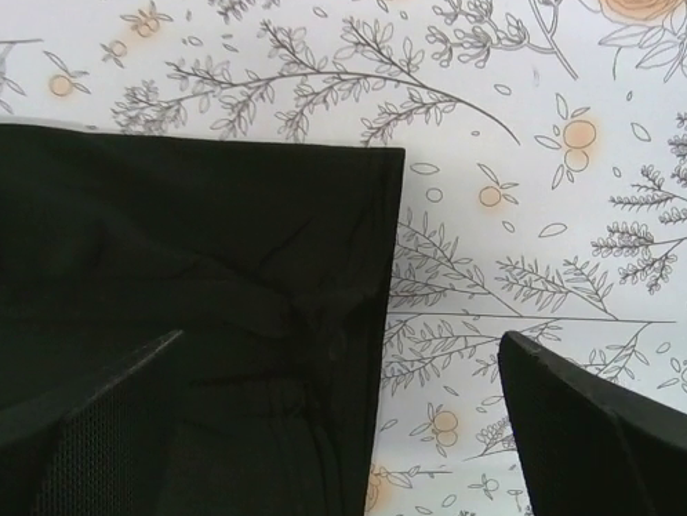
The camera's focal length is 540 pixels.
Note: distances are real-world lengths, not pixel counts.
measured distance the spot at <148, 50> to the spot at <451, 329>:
17 cm
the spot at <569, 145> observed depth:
22 cm
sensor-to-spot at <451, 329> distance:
23 cm
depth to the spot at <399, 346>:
23 cm
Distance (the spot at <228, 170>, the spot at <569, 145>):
14 cm
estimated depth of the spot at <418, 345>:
23 cm
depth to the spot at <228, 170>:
22 cm
